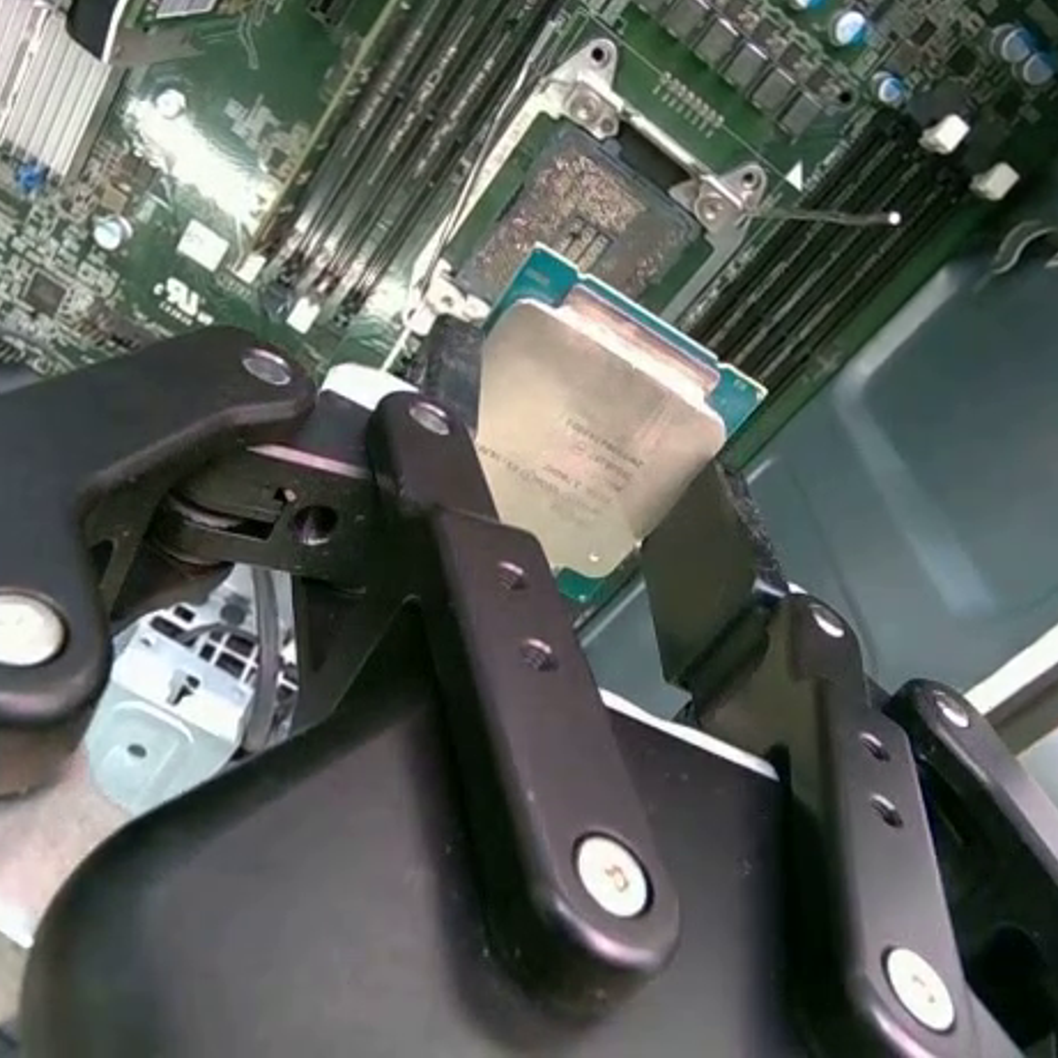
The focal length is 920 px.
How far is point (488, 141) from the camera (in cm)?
26.3
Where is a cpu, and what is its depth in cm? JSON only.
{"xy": [599, 442], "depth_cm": 14.9}
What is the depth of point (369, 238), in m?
0.278
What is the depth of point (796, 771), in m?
0.091
